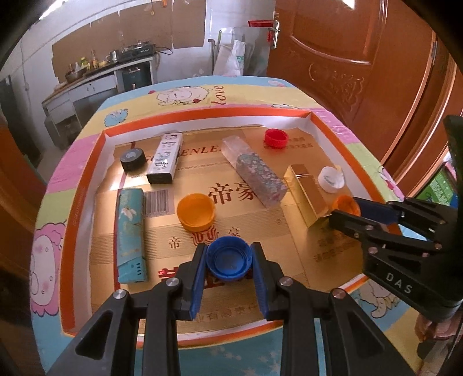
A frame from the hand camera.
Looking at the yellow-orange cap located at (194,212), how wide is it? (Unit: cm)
Around 3.1 cm, I'd say.
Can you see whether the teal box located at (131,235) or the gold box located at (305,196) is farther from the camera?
The gold box is more distant.
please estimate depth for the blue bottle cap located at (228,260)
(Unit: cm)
It's 11.6 cm away.
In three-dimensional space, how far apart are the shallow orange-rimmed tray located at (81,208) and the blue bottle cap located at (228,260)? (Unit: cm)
Somewhere around 14.1 cm.
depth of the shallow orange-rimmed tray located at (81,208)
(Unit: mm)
Approximately 122 mm.
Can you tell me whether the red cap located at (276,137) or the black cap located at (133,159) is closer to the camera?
The black cap is closer to the camera.
